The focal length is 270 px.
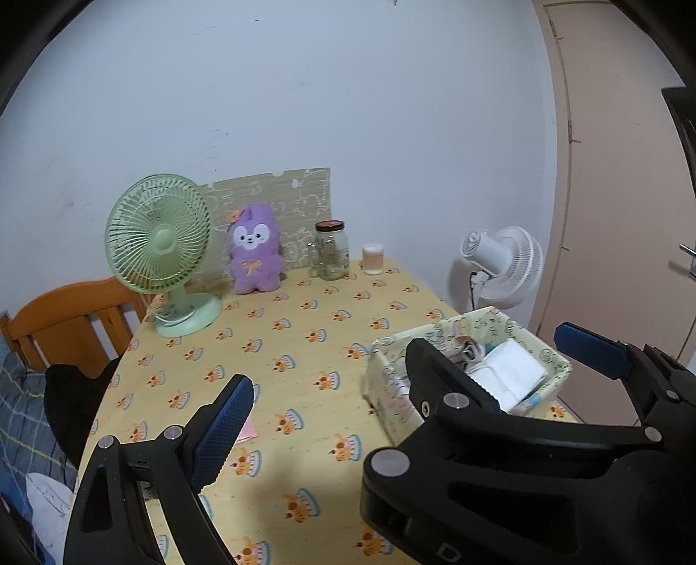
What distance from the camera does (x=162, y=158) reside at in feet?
1.585

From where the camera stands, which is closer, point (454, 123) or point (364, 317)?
point (364, 317)

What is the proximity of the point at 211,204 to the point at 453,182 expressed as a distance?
2.437ft

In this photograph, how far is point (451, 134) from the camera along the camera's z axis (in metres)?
0.700

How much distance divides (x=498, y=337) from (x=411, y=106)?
702 millimetres

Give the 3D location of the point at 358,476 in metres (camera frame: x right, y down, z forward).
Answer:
(0.007, 0.183, 0.241)

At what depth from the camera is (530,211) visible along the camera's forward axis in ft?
3.097

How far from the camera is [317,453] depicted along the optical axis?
0.269 meters

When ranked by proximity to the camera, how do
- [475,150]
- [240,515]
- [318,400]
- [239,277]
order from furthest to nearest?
[475,150], [239,277], [318,400], [240,515]

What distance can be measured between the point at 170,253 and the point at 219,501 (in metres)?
0.383

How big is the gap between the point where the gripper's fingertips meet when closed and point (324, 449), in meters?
0.196

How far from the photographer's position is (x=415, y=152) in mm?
700

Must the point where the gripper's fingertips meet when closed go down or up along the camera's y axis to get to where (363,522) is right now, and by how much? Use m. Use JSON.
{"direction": "down", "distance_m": 0.174}

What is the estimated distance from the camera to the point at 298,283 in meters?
0.667

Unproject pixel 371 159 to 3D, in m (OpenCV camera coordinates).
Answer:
(0.058, -0.405, 0.675)

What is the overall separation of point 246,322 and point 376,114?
2.105 feet

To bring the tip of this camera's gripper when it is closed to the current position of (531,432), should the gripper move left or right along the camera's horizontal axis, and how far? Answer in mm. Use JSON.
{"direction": "right", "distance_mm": 44}

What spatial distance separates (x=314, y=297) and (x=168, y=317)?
1.113 feet

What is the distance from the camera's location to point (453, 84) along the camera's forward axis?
24.08 inches

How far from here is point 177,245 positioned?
1.257ft

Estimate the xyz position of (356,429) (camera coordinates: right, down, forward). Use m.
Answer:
(0.006, 0.151, 0.298)

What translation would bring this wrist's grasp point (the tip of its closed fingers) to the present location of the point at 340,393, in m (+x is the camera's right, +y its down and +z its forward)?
(-0.014, 0.087, 0.220)

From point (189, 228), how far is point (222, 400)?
426 millimetres

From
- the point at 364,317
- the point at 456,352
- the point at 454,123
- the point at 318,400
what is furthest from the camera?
the point at 454,123

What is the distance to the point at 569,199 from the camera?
2.714ft

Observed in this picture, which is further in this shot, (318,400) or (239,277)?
(239,277)

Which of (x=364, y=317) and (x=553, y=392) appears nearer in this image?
(x=553, y=392)
